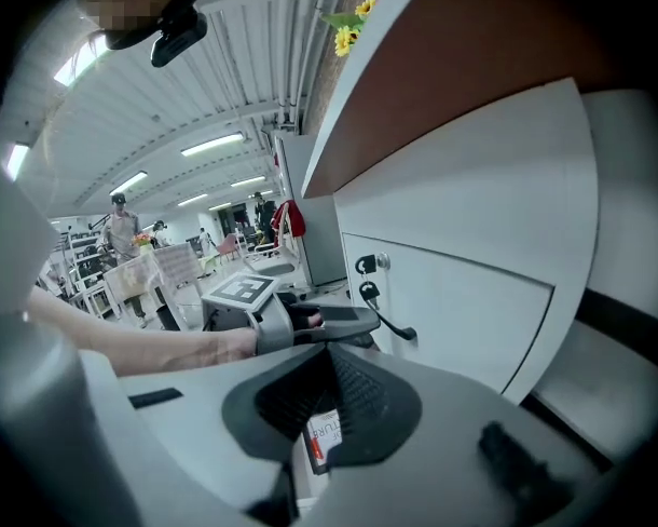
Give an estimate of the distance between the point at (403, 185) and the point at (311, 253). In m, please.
1.48 metres
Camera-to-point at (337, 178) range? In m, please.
0.19 metres
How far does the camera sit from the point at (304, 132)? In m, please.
2.64 metres
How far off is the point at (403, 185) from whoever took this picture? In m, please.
0.12 metres
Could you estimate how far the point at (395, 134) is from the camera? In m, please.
0.08 metres
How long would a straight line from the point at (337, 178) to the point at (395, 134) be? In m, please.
0.11 metres
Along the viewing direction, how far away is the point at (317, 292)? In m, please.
1.56 metres
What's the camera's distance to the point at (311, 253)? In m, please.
1.58 metres
